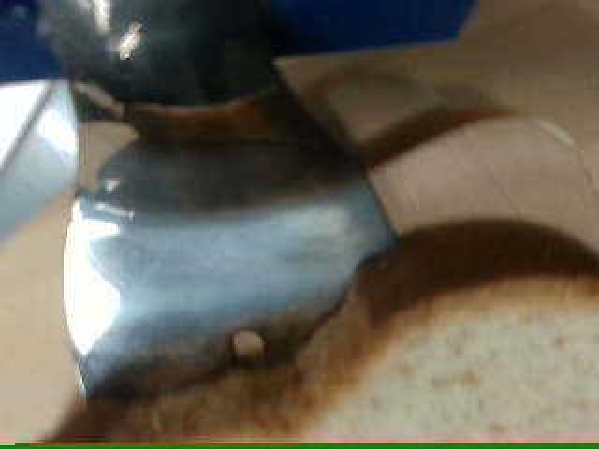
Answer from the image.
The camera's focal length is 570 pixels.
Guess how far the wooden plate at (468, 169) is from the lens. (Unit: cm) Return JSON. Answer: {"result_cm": 7}
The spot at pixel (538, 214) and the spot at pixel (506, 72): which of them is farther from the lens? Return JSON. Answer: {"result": "spot at pixel (506, 72)"}
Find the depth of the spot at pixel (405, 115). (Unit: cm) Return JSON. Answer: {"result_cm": 8}
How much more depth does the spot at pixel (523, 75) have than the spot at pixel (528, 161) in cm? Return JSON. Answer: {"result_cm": 3}
